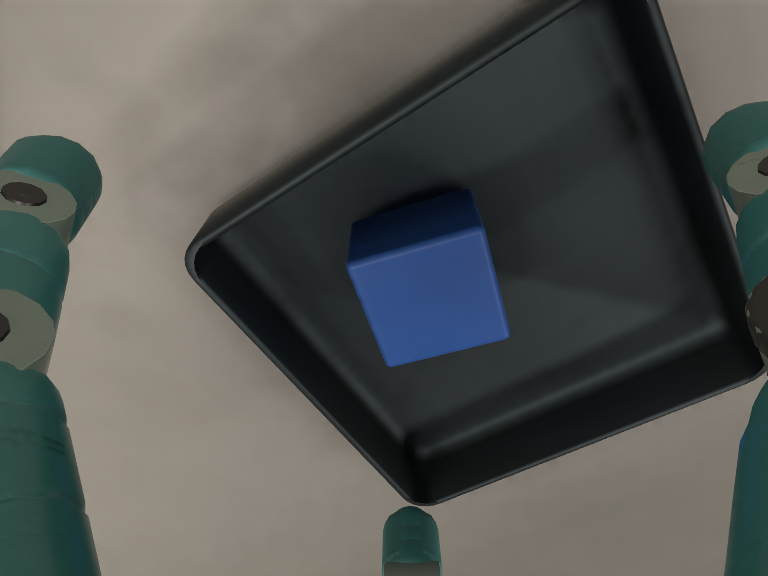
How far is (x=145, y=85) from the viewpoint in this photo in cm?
15.8

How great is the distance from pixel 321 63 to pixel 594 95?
79 mm

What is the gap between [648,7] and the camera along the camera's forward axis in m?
0.12

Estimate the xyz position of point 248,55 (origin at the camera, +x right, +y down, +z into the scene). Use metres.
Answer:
(-0.039, -0.066, 0.153)

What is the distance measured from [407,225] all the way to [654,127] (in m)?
0.08

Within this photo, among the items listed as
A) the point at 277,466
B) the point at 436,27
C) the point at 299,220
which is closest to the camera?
the point at 436,27

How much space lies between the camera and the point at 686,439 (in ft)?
0.77

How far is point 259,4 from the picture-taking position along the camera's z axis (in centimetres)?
14.6

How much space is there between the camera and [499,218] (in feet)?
0.57

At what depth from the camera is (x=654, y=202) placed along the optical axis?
172 millimetres

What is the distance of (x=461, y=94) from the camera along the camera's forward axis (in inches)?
6.09

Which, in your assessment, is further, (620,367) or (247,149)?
(620,367)

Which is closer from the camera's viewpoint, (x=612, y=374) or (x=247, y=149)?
(x=247, y=149)

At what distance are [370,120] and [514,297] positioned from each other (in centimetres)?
8.5

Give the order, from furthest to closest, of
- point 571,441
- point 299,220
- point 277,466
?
point 277,466 → point 571,441 → point 299,220

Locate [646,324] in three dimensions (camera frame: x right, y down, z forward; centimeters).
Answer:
(9.6, 1.3, 19.7)

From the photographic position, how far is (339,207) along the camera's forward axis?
0.569 feet

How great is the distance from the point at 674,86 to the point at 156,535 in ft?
0.96

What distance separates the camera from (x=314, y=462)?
0.24m

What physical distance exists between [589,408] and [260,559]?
7.47 inches

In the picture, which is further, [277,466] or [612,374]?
[277,466]

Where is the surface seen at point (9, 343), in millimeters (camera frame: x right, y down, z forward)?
(-47, 7, 68)
